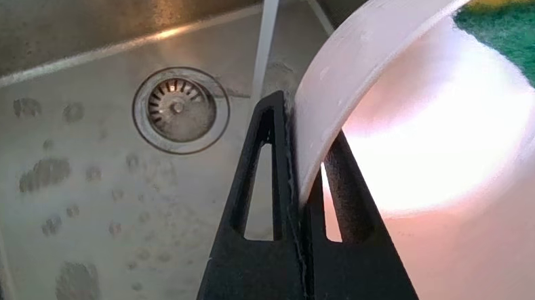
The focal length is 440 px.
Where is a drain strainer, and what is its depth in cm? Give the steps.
Pixel: (181, 102)
Endpoints: (133, 110), (228, 110)
Apparent size = 228 − 133 = 95 px
Physical size ≈ 11.3 cm
Distance from the camera = focal length × physical size / apparent size = 440 × 11.3 / 95 = 52.3 cm
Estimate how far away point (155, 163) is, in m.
0.504
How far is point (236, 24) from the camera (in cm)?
57.8
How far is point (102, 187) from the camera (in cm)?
48.7
